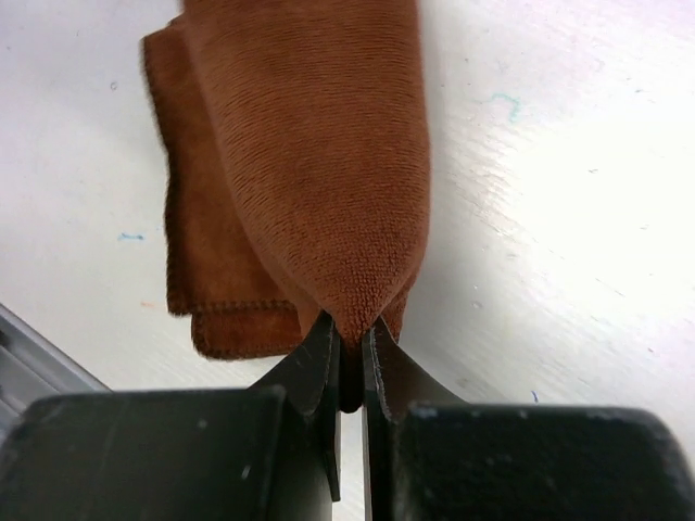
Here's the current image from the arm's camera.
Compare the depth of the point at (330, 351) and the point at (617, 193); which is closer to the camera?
Measured from the camera, the closer of the point at (330, 351) and the point at (617, 193) is the point at (330, 351).
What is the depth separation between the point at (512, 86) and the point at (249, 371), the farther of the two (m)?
The depth gap between the point at (512, 86) and the farther point at (249, 371) is 0.04m.
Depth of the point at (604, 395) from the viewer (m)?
Measured from the camera, the point at (604, 395) is 0.18m away.
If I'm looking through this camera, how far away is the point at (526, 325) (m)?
Judging by eye, the point at (526, 325) is 0.18m from the camera.
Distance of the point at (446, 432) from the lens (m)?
In this image, the depth of the point at (446, 432) is roughly 0.03m.
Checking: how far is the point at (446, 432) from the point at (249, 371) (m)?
The point at (446, 432) and the point at (249, 371) are 0.20m apart.
